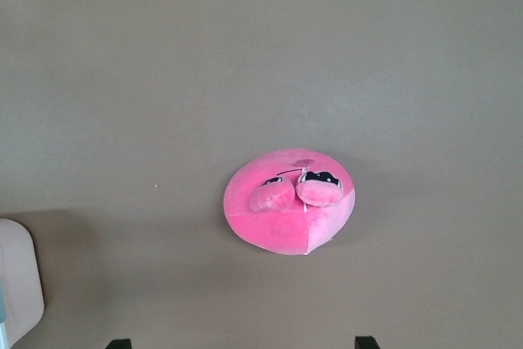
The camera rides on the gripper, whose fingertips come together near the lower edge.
Operator: Find the distance between the toy at (291, 212) and the camera.
[a] 98.2 centimetres
[b] 204.8 centimetres
[c] 22.6 centimetres
[d] 47.1 centimetres
Robot: d
Operator: From the hand camera, give the toy at (291, 212)'s vertical offset from the gripper centerline. Answer in cm.
Robot: 1.8 centimetres up
Operator: Is the toy at (291, 212) right of the gripper or left of it?
[a] left
[b] right
Robot: b
